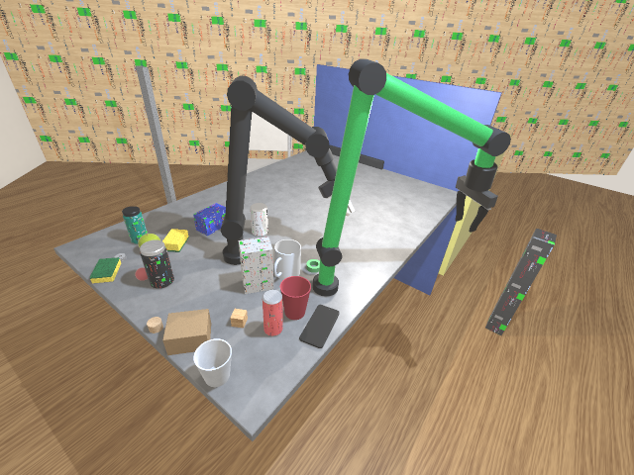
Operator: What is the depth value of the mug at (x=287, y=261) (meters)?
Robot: 1.05 m.
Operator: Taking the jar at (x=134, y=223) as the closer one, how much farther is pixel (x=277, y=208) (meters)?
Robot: 0.34 m.
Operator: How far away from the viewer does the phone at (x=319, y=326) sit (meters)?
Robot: 0.93 m.
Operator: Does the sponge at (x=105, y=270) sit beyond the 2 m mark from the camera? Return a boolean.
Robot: False
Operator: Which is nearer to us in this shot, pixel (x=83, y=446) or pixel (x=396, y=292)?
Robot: Pixel (x=83, y=446).
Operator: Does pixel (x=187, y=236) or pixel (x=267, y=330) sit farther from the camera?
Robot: Pixel (x=187, y=236).
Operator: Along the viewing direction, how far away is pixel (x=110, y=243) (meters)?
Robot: 1.20 m.
